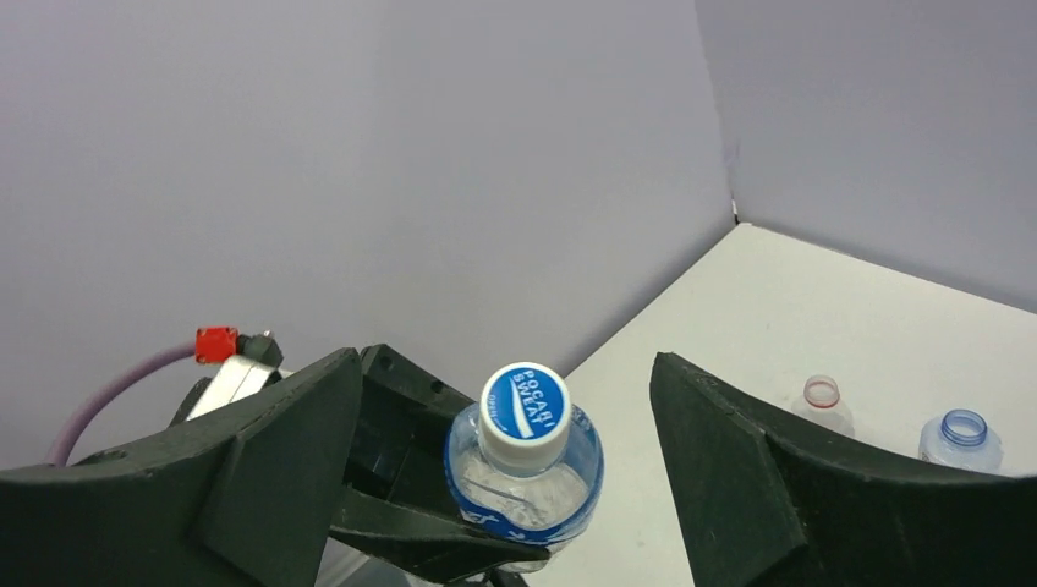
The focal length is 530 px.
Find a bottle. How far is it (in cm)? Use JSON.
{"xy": [524, 457], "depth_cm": 17.0}
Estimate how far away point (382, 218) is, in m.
0.63
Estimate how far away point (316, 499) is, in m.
0.12
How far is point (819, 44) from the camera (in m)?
0.68
